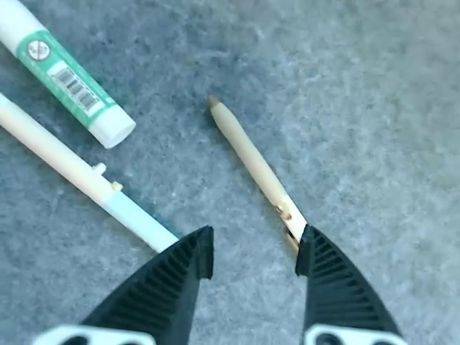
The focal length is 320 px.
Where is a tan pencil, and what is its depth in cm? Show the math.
Pixel: (251, 162)
Endpoints: (250, 173), (266, 163)
Apparent size = √((266 - 250)² + (173 - 163)²) = 19 px
Actual size ≈ 1.1 cm
Depth = focal length × actual size / apparent size = 320 × 1.1 / 19 = 18.5 cm
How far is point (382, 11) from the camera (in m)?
0.20
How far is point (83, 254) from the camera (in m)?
0.17
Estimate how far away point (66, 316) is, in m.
0.17
